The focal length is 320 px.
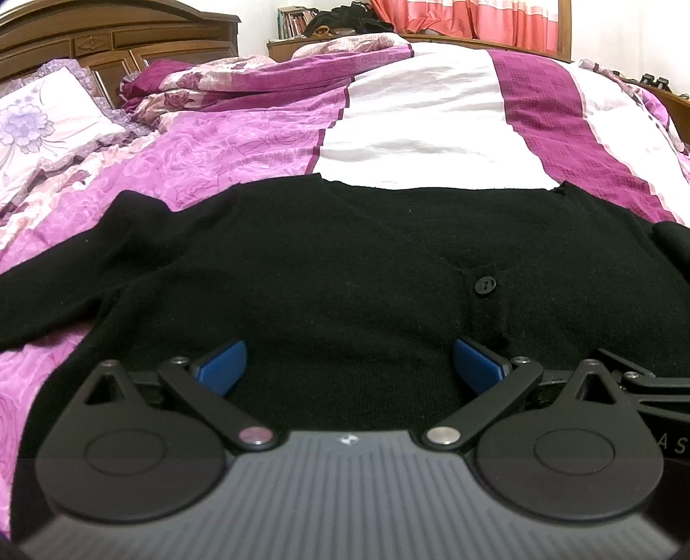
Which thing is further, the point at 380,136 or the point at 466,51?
the point at 466,51

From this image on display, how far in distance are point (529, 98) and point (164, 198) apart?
600 millimetres

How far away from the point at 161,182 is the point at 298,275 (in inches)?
11.68

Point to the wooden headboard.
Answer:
[108,38]

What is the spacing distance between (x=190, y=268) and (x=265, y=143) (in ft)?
0.97

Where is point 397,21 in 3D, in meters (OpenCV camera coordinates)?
(0.374, -1.916, 1.945)

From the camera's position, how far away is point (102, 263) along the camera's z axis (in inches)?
7.78

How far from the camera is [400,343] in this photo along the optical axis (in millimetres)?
151

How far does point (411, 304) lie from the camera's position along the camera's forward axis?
16.8cm

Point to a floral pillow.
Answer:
[39, 116]

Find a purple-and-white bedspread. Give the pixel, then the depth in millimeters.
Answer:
(423,125), 449 millimeters

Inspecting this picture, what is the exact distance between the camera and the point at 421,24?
6.433 feet

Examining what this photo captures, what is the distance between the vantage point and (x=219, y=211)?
0.26 metres

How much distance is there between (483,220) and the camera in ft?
0.77

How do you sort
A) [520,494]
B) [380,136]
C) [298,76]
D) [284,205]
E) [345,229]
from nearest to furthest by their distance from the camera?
[520,494] < [345,229] < [284,205] < [380,136] < [298,76]

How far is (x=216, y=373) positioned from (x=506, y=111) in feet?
1.91

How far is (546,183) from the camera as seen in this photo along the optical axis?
30.9 cm

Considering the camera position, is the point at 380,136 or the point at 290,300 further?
the point at 380,136

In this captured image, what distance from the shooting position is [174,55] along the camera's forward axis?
1035mm

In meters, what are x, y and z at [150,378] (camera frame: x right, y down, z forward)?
(-0.062, 0.035, 0.082)
